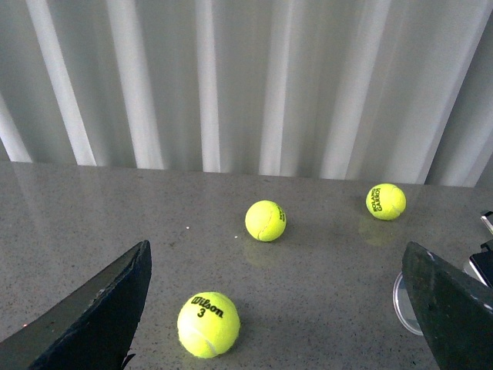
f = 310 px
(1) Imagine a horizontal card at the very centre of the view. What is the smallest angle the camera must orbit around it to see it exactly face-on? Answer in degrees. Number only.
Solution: 60
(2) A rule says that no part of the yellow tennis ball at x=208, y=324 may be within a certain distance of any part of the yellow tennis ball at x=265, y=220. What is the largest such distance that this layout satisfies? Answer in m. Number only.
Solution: 0.156
